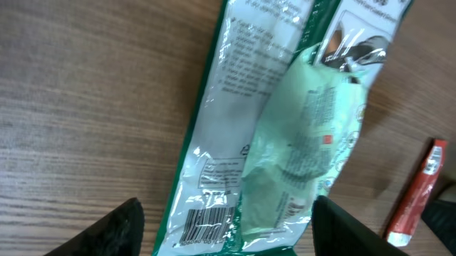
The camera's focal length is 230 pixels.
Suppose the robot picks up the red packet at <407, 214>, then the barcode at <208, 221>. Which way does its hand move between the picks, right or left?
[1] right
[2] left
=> [2]
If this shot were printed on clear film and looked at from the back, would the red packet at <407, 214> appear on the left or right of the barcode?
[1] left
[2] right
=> [1]
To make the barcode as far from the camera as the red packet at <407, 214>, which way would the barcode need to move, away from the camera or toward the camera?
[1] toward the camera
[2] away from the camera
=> [2]
